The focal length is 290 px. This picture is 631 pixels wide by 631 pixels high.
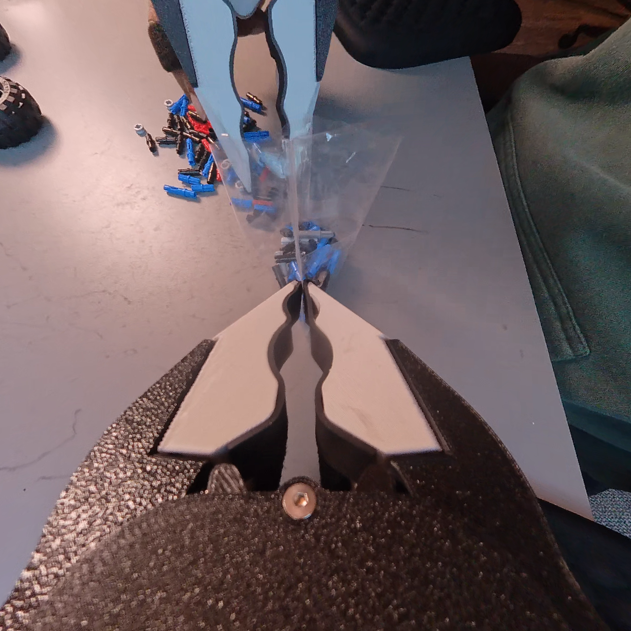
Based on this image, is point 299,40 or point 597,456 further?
point 597,456

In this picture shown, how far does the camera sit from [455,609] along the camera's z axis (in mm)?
41

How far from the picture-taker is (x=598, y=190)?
6.96 inches

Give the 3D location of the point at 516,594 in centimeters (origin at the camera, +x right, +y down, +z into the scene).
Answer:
(2.9, 4.0, 4.3)

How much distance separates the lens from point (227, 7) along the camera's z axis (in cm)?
14.7

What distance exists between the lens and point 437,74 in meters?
0.277

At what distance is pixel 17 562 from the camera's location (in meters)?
0.133

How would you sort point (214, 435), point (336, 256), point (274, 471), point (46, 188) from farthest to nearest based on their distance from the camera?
point (46, 188) → point (336, 256) → point (274, 471) → point (214, 435)

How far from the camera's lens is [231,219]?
209 mm

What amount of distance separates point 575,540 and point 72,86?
461mm

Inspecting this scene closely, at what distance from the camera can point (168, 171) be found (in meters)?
0.222

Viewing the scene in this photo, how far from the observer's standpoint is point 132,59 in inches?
10.48

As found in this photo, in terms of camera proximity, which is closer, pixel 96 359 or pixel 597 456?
pixel 96 359

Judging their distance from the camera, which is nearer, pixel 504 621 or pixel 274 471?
pixel 504 621

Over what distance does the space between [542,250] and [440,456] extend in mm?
199

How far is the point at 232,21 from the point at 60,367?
0.212 meters

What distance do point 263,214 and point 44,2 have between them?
0.354 m

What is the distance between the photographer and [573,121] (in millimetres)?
192

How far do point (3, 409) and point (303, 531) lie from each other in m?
0.202

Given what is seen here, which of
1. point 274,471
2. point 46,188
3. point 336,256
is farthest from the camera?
point 46,188

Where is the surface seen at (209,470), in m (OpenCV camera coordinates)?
(-0.023, 0.033, 0.061)

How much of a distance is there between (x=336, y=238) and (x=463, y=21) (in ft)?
0.859

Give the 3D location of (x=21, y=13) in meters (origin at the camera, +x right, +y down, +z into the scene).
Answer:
(-0.294, -0.301, 0.283)
